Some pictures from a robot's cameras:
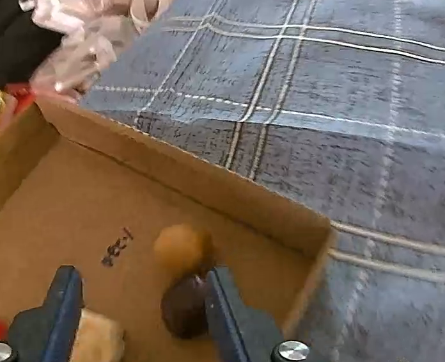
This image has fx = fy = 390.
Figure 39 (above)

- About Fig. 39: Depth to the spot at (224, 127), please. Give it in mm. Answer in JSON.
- {"value_mm": 234}
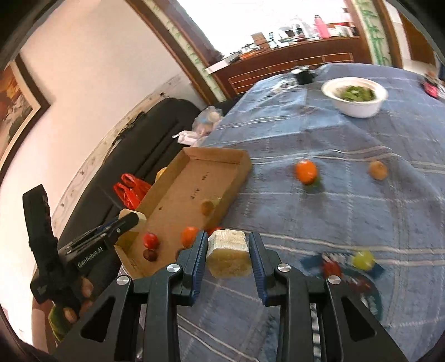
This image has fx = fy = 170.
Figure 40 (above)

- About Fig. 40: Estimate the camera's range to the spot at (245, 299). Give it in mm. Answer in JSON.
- {"value_mm": 180}
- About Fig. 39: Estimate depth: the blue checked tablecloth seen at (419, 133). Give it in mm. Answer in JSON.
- {"value_mm": 205}
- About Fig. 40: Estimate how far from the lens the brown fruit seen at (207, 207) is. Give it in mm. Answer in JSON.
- {"value_mm": 283}
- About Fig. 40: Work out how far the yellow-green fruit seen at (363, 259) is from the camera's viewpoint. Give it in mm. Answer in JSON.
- {"value_mm": 126}
